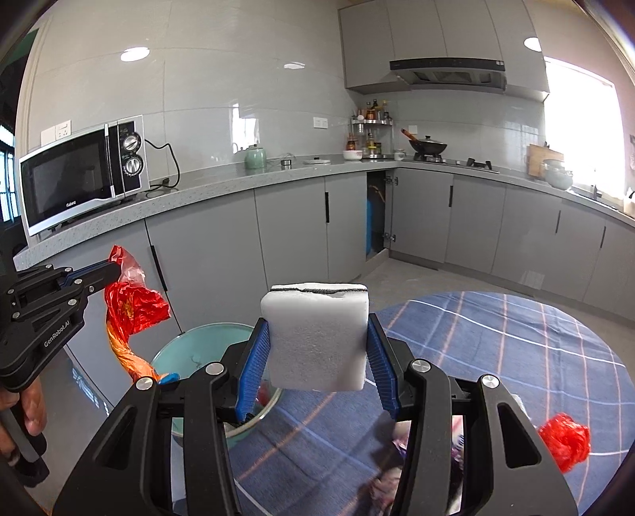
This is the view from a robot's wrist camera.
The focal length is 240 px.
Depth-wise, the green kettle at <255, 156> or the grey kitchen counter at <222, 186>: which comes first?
The grey kitchen counter
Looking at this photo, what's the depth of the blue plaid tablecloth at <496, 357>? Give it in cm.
Approximately 25.4cm
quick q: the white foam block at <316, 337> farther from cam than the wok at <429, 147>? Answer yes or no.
No
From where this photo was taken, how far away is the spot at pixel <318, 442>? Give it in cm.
Approximately 18.6cm
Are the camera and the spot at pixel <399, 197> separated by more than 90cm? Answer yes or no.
Yes
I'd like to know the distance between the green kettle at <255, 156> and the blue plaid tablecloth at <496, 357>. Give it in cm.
Approximately 140.2cm
